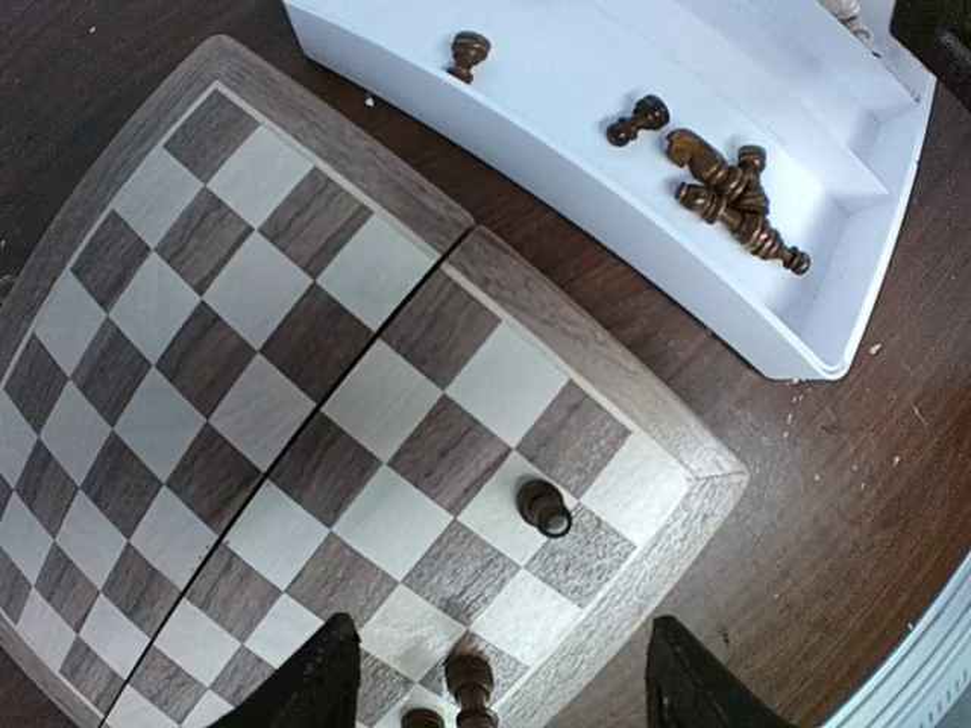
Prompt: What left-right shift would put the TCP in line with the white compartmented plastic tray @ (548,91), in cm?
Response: Right by 1.8 centimetres

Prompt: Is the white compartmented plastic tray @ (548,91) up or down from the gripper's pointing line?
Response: Up

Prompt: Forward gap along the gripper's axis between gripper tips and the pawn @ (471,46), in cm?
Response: 15.6 centimetres

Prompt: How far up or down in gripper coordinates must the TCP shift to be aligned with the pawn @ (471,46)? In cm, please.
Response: Up by 13.7 centimetres

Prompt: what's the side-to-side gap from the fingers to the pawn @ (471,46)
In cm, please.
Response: Left by 1.4 centimetres

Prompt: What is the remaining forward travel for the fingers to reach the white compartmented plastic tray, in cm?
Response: 16.4 centimetres

